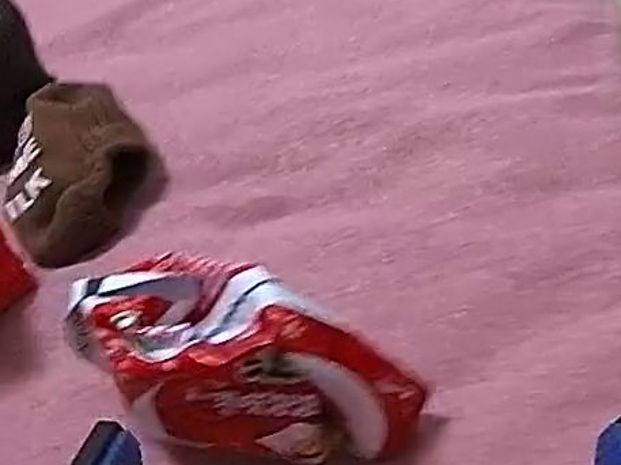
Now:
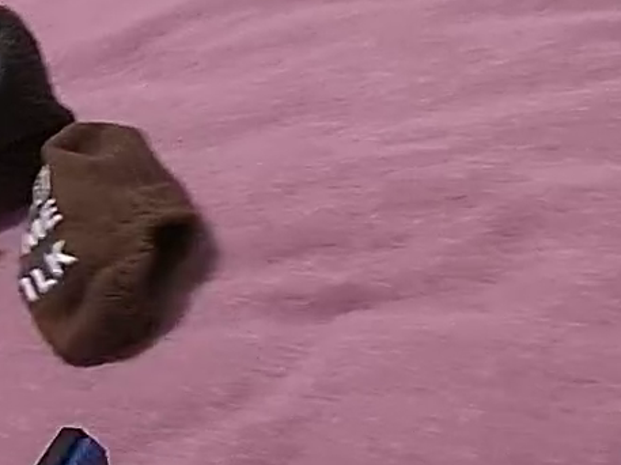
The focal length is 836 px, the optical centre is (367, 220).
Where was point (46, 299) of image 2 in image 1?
[25, 217]
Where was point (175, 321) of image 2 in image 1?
[131, 230]
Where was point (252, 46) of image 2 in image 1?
[211, 21]
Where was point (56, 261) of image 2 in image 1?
[34, 186]
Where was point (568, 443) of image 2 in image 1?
[435, 304]
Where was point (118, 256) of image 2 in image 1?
[83, 176]
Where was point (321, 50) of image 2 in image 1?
[268, 21]
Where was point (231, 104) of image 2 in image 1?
[190, 66]
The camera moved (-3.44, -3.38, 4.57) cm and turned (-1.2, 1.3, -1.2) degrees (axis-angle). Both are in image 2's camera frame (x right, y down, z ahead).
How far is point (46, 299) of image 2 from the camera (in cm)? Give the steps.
In image 1: (25, 217)
Lens distortion: too large to triangulate
Depth ≈ 23.9 cm
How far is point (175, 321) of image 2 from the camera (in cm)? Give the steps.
In image 1: (131, 230)
Lens distortion: too large to triangulate
Depth ≈ 24.0 cm
